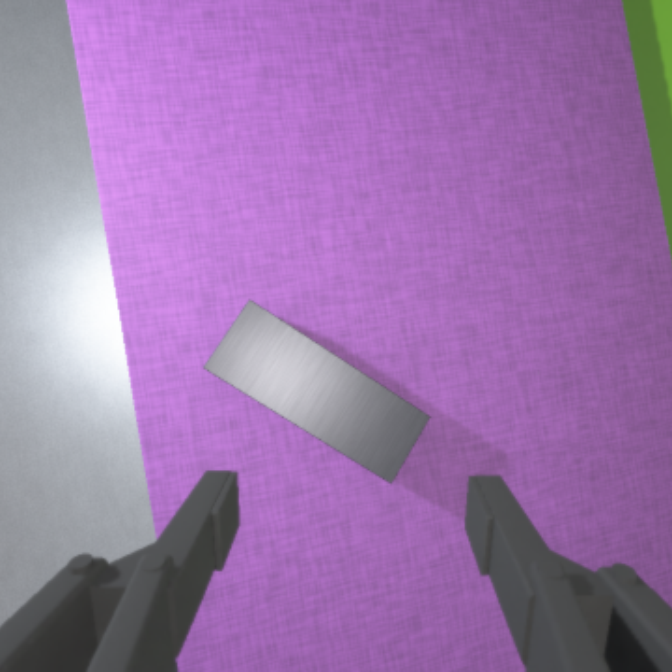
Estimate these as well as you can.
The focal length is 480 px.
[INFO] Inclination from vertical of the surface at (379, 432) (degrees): 90
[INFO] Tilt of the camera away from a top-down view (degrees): 10
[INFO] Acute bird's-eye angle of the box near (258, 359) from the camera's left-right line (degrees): 33
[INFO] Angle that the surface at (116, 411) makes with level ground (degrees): 0
